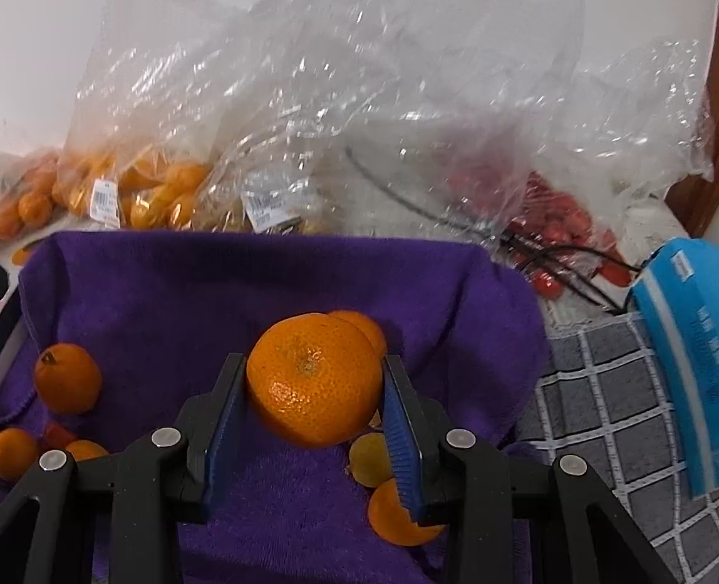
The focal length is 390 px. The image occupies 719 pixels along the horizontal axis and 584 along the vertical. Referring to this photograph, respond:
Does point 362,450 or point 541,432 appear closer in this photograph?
point 362,450

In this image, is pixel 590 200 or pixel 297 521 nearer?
pixel 297 521

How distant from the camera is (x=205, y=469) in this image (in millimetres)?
68

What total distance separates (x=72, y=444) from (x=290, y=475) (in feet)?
0.369

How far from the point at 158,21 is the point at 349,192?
0.622ft

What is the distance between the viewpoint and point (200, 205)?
25.4 centimetres

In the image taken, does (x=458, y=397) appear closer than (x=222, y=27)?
Yes

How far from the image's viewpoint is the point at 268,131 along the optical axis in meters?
0.232

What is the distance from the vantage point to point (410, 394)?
0.097m

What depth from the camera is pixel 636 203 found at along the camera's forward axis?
0.308 m

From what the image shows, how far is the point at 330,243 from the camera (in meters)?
0.230

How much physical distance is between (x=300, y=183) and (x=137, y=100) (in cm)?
16.2

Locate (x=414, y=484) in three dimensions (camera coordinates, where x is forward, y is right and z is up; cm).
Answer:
(7.3, 1.2, -4.0)

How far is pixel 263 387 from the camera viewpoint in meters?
0.100

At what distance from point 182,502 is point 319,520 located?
0.116 m

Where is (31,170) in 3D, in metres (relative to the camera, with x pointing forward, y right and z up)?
(0.280, -0.341, 0.124)

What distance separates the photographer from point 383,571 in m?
0.139

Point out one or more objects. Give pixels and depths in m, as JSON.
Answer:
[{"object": "tangerine", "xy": [314, 389], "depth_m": 0.098}, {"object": "grey checked cloth", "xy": [607, 405], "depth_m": 0.188}, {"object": "yellowish fruit", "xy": [369, 458], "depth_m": 0.163}]
